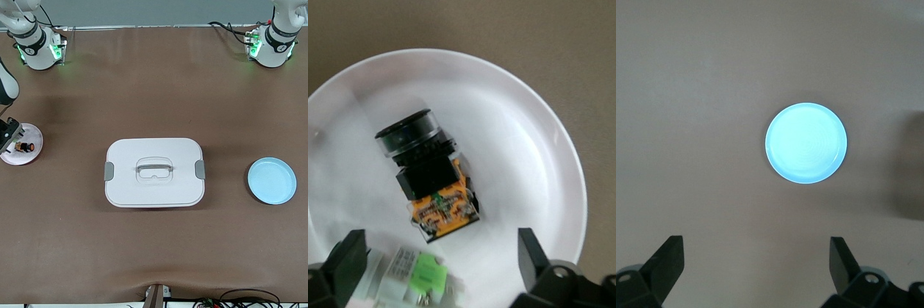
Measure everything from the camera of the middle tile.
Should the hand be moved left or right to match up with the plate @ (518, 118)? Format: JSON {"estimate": "right"}
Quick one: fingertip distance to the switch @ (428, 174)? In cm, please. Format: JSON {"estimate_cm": 4.0}
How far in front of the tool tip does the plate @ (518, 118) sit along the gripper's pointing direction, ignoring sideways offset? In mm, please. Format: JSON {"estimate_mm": 11}
